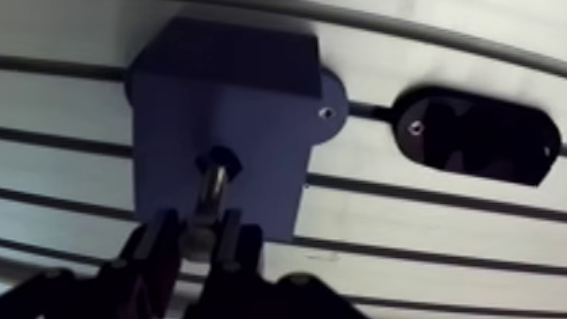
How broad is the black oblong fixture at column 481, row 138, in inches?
around 1.8 in
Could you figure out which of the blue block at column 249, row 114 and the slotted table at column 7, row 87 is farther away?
the slotted table
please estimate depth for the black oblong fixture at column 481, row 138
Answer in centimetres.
around 26.8 cm
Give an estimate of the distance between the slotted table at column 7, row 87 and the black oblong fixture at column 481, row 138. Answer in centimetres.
around 27.4 cm
